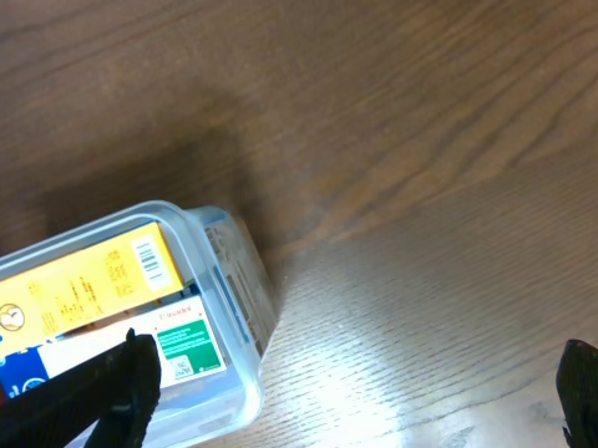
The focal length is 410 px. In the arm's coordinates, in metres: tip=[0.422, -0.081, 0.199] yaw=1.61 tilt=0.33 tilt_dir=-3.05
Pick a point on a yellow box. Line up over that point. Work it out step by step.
Yellow box: at (118, 274)
Where the gripper would land: (364, 241)
Offset right in the picture ~ -0.133 m
Offset up in the picture ~ -0.007 m
Picture right, in the arm's axes = (cos(yaw), sin(yaw)) = (cos(1.61), sin(1.61)) = (-0.039, 0.999)
Picture up, in the arm's axes = (-sin(yaw), cos(yaw)) = (-0.999, -0.039)
Move = offset right * picture right + offset up * picture up = -0.133 * (-0.039, 0.999) + (-0.007) * (-0.999, -0.039) = (0.012, -0.133) m
New position = tip + move = (0.422, -0.081) + (0.012, -0.133) = (0.434, -0.214) m
Distance to move = sqrt(0.012**2 + (-0.133)**2) = 0.134 m
Lined up before the move (within 0.02 m)? 0.134 >= 0.02, so no
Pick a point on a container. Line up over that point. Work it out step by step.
Container: at (209, 405)
Where the gripper would land: (364, 241)
Offset right in the picture ~ -0.098 m
Offset up in the picture ~ -0.098 m
Picture right, in the arm's axes = (cos(yaw), sin(yaw)) = (cos(1.61), sin(1.61)) = (-0.039, 0.999)
Picture up, in the arm's axes = (-sin(yaw), cos(yaw)) = (-0.999, -0.039)
Move = offset right * picture right + offset up * picture up = -0.098 * (-0.039, 0.999) + (-0.098) * (-0.999, -0.039) = (0.102, -0.094) m
New position = tip + move = (0.422, -0.081) + (0.102, -0.094) = (0.524, -0.175) m
Distance to move = sqrt(0.102**2 + (-0.094)**2) = 0.139 m
Lined up before the move (within 0.02 m)? 0.139 >= 0.02, so no
